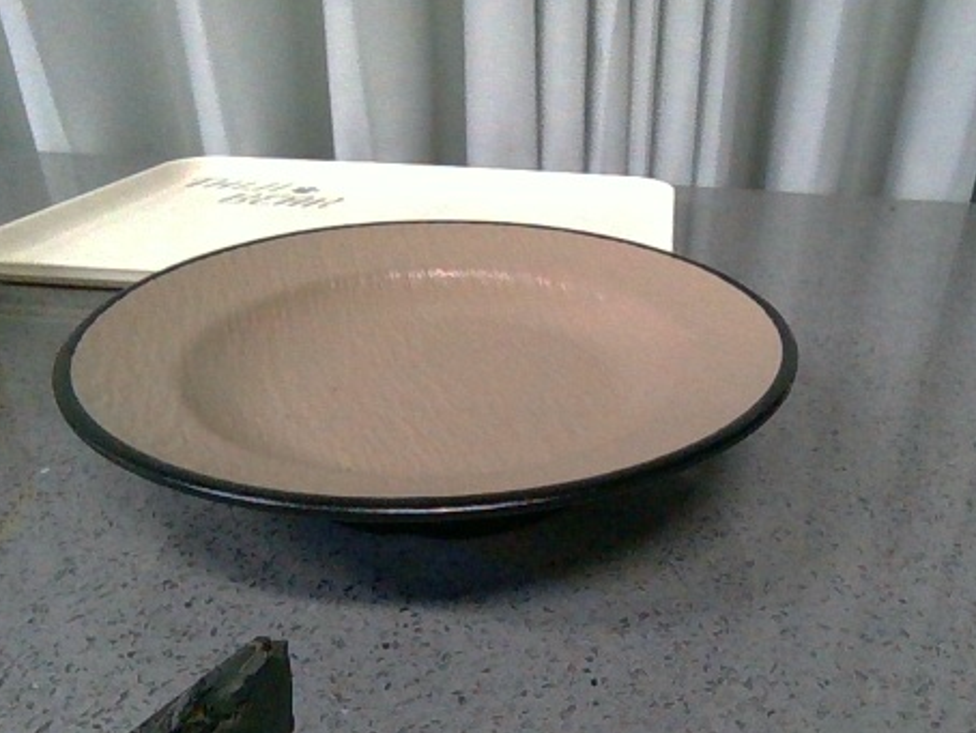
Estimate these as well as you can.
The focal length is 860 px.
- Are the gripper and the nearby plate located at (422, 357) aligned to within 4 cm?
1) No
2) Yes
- 1
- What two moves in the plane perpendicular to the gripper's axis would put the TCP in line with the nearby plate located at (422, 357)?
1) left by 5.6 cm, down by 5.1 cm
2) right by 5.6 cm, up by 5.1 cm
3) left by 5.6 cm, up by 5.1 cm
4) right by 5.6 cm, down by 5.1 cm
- 1
